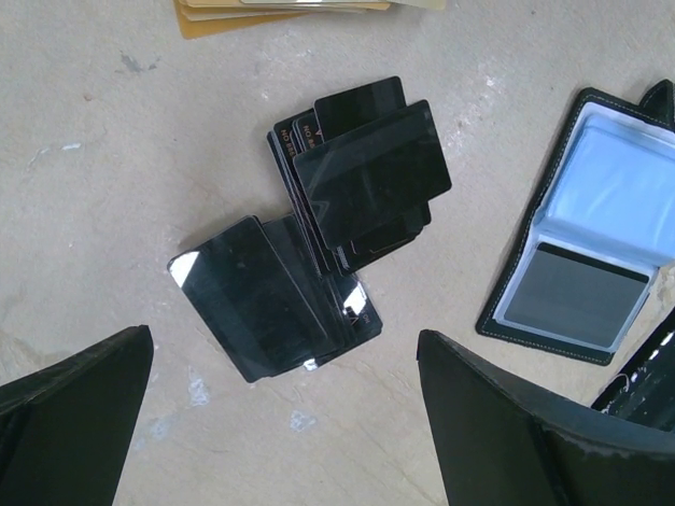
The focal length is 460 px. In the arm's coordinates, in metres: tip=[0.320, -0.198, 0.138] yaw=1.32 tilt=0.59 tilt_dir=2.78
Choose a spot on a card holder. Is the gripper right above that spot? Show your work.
Card holder: at (624, 185)
Going straight down, the gripper lands at: (276, 257)
Gap right in the picture ≈ 0.205 m
Gap up in the picture ≈ 0.038 m
Picture right, in the arm's axes = (cos(yaw), sin(yaw)) = (cos(1.32), sin(1.32)) = (0.248, 0.969)
Picture up, in the arm's axes = (-sin(yaw), cos(yaw)) = (-0.969, 0.248)
Move = gap right × picture right + gap up × picture up = 0.205 × (0.248, 0.969) + 0.038 × (-0.969, 0.248) = (0.014, 0.208) m
Target = tip + move = (0.320, -0.198) + (0.014, 0.208) = (0.334, 0.010) m
Length of the move = √(0.014² + 0.208²) = 0.208 m
Lined up (within 0.02 m)? 0.208 ≥ 0.02, so no
